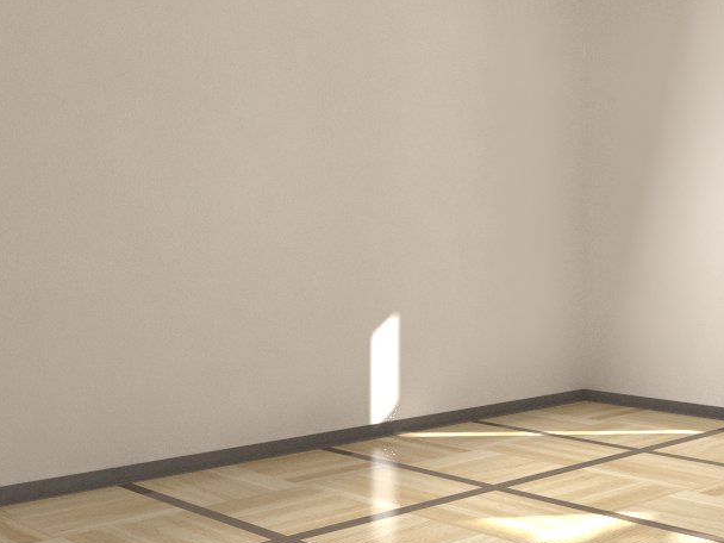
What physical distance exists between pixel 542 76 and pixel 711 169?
102 cm

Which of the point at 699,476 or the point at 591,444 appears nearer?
the point at 699,476

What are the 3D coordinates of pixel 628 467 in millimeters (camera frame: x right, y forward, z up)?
(1079, 4333, -793)

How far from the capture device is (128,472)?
159 inches

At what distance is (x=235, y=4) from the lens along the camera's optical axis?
4.32 metres

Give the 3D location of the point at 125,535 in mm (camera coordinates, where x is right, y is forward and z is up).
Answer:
(-739, 3337, -823)

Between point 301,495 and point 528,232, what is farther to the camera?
point 528,232

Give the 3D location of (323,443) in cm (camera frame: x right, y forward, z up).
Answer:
(-17, 472, -76)

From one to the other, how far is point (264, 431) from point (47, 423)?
1.00 m

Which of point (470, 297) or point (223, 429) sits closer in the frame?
point (223, 429)

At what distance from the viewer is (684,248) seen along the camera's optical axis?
5586 millimetres

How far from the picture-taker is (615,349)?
5917 millimetres

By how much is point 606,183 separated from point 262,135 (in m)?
2.33

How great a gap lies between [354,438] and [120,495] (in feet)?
4.32

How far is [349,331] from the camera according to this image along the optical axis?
15.8 feet

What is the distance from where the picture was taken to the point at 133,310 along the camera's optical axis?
4.04m

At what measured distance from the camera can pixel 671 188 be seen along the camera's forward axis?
18.5 feet

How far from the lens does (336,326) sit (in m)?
4.76

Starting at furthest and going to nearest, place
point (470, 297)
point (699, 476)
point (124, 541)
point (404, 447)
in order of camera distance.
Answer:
point (470, 297) → point (404, 447) → point (699, 476) → point (124, 541)

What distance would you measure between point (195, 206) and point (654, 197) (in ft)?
8.84

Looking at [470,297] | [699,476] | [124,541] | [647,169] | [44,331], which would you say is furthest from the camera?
[647,169]

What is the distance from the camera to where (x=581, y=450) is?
4.65m

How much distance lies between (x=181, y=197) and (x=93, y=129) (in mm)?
457
